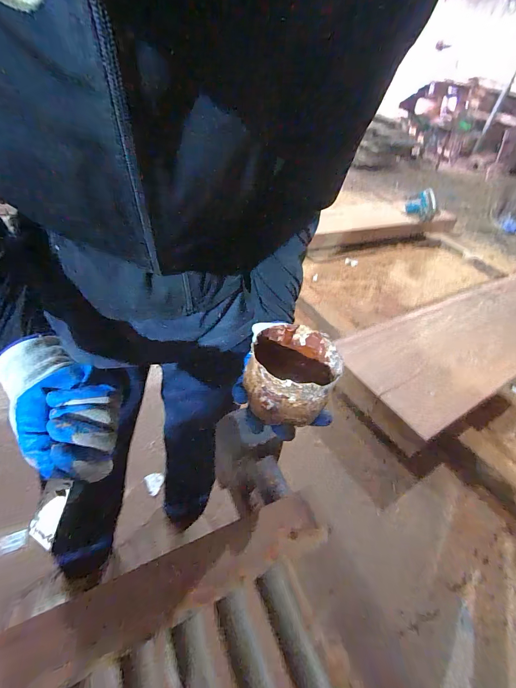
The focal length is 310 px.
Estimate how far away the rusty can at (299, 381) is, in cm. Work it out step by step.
Edges: (293, 324), (293, 426)
Physical span: about 11.0 cm
Span in the image = 426 - 324 = 102 px
Depth = focal length * physical span / span in the image = 310 * 11.0 / 102 = 33.4 cm
